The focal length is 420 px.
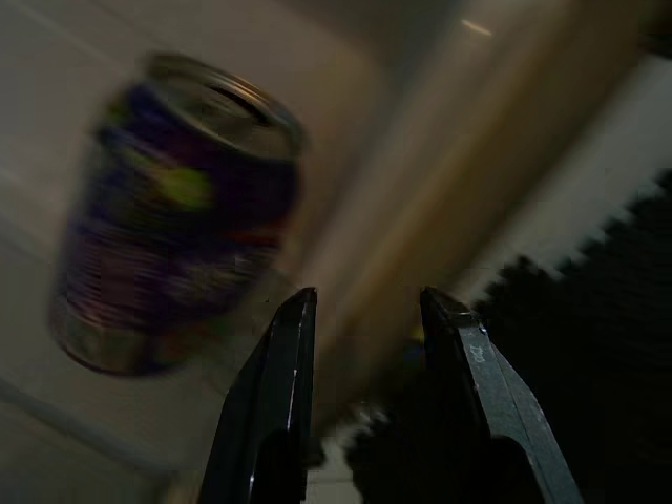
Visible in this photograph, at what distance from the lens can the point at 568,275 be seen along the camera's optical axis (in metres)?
0.83

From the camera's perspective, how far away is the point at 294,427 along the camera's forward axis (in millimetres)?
69

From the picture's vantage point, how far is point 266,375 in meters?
0.08

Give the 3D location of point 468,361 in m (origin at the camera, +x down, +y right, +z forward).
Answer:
(0.020, 0.024, 0.078)

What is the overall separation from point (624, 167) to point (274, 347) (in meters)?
0.93

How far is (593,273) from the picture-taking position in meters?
0.81

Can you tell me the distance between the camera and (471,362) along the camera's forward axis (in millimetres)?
78

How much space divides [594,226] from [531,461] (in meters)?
0.90

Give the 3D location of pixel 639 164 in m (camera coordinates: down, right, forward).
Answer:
(-0.166, 0.564, 0.788)

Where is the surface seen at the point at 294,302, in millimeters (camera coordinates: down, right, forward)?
(13, -12, 106)

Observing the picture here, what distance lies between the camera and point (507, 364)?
80 mm

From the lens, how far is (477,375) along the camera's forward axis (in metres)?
0.08

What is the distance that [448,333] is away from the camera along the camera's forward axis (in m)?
0.09

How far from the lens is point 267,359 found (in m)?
0.08
